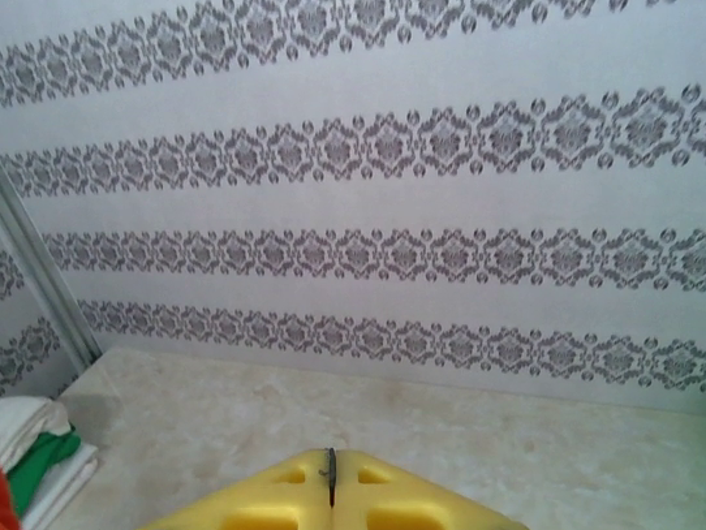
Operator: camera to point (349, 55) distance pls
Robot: 51.8 cm.
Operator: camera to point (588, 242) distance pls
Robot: 53.6 cm.
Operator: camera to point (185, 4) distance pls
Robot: 54.4 cm.
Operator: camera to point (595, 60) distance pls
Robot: 45.2 cm.
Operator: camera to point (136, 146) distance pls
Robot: 66.4 cm.
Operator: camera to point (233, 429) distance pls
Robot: 69.5 cm.
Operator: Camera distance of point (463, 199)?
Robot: 55.7 cm.
